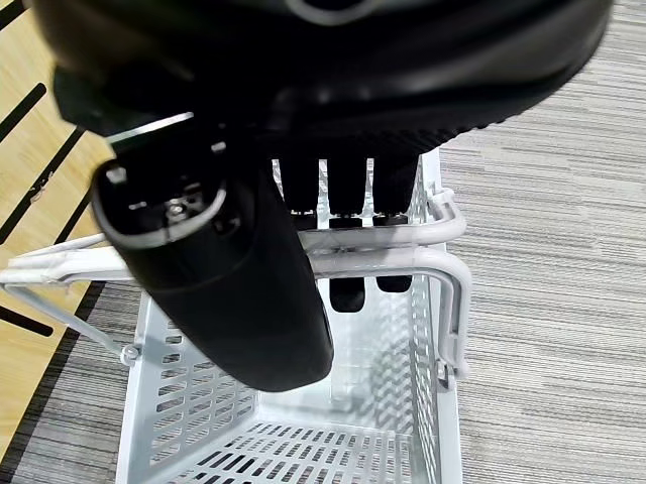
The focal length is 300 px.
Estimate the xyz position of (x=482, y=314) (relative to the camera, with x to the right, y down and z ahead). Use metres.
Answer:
(0.335, 0.131, 0.630)

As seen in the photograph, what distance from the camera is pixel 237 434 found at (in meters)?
0.353

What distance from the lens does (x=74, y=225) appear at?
0.552 metres

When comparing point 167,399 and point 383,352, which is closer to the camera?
point 167,399

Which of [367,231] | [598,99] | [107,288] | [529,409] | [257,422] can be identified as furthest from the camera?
[598,99]

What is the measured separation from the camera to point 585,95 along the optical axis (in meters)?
1.038

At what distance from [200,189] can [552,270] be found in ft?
2.722

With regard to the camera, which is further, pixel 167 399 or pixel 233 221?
pixel 167 399

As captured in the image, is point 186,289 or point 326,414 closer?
point 186,289

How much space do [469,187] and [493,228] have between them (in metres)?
0.141

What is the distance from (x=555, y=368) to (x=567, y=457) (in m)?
0.146

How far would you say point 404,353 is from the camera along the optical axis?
0.433m

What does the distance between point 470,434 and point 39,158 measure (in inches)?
33.01

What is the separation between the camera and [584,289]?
655mm

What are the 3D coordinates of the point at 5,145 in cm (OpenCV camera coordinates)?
(-44.7, -14.9, 42.2)

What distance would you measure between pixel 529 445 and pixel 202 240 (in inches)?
26.35

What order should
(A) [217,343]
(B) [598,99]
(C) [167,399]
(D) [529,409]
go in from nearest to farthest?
(A) [217,343], (C) [167,399], (D) [529,409], (B) [598,99]

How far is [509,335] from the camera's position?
606mm

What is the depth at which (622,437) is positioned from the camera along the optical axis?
1.658 ft

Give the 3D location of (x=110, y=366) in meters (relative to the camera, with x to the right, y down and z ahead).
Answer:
(-0.408, 0.223, 0.585)

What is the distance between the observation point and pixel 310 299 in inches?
3.19

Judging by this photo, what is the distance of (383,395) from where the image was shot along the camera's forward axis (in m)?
0.397
